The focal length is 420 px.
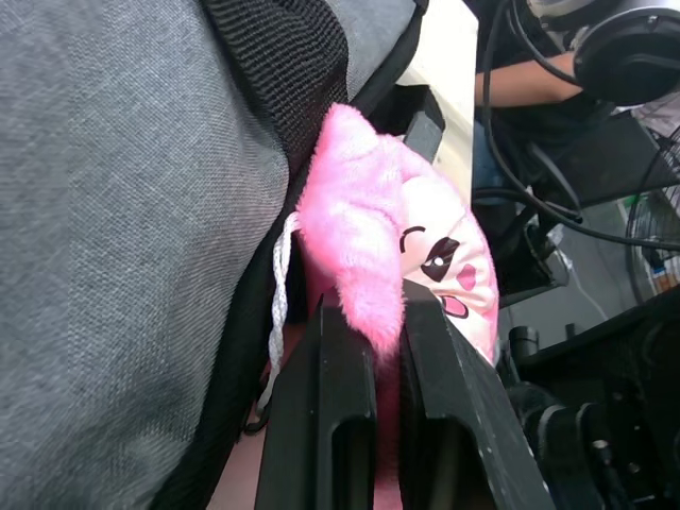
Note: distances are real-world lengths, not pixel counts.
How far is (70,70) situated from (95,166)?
0.58 inches

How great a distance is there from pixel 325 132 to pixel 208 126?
3.2cm

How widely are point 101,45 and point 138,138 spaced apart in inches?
0.62

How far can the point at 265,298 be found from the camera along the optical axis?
89mm

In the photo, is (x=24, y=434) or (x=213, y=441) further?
(x=213, y=441)

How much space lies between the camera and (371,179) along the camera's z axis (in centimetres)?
9.3

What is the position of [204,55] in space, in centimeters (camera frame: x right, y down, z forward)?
(-2.6, -3.8, 8.1)

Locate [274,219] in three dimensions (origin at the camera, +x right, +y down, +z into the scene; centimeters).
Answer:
(-1.4, -0.8, 9.4)

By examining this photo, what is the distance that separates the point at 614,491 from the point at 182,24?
295 millimetres

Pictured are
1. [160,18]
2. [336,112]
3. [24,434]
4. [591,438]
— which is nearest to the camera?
[24,434]

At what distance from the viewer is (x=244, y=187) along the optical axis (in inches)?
3.32

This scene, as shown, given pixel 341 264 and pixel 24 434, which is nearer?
pixel 24 434

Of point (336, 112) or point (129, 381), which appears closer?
point (129, 381)

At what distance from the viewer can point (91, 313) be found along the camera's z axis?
60mm

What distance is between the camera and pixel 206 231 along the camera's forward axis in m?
0.075

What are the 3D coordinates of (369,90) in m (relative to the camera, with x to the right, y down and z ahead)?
(0.011, -0.060, 0.154)

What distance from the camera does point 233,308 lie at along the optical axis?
0.086 metres

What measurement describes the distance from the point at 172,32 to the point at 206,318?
0.053m

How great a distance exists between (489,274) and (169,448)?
0.090m

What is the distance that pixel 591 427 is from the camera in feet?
0.844

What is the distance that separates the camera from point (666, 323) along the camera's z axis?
0.244 meters

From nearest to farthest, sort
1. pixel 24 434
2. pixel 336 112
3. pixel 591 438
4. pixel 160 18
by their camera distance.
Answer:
pixel 24 434
pixel 160 18
pixel 336 112
pixel 591 438

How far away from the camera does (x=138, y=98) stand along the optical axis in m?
0.069
